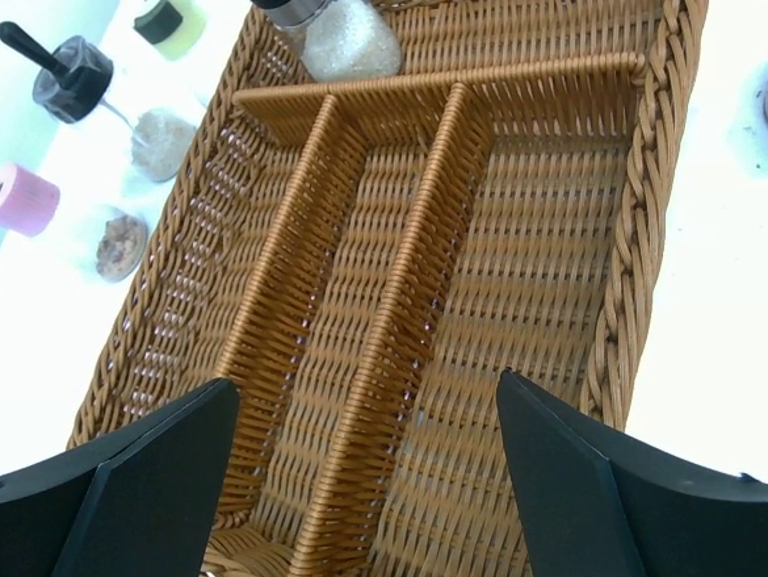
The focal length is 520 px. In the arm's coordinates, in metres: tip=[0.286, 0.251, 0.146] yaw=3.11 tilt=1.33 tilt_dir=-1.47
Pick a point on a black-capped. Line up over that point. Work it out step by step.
Black-capped: pixel (160, 24)
Spot straight below the gripper: (490, 451)
Offset right in the image ≈ -0.169 m
Offset up in the image ≈ 0.286 m
Image right, in the arm's axes = (cos(yaw), sin(yaw)) = (cos(3.11), sin(3.11)) = (-1.000, 0.032)
Image up, in the arm's axes = (-sin(yaw), cos(yaw)) = (-0.032, -1.000)
Move = offset right × image right + offset up × image up = -0.169 × (-1.000, 0.032) + 0.286 × (-0.032, -1.000) = (0.160, -0.291) m
Goal = tip + move = (0.286, 0.251) + (0.160, -0.291) = (0.446, -0.040) m
Length of the move = √(0.160² + (-0.291)²) = 0.332 m
Lined up already (within 0.02 m)? 0.332 ≥ 0.02, so no
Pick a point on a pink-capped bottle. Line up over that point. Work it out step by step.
Pink-capped bottle: pixel (19, 200)
Spot straight below the gripper: (490, 451)
Offset right in the image ≈ -0.294 m
Offset up in the image ≈ 0.188 m
Image right, in the arm's axes = (cos(yaw), sin(yaw)) = (cos(3.11), sin(3.11)) = (-1.000, 0.032)
Image up, in the arm's axes = (-sin(yaw), cos(yaw)) = (-0.032, -1.000)
Move = offset right × image right + offset up × image up = -0.294 × (-1.000, 0.032) + 0.188 × (-0.032, -1.000) = (0.288, -0.197) m
Goal = tip + move = (0.286, 0.251) + (0.288, -0.197) = (0.574, 0.054) m
Length of the move = √(0.288² + (-0.197)²) = 0.349 m
Lined up already (within 0.02 m)? 0.349 ≥ 0.02, so no
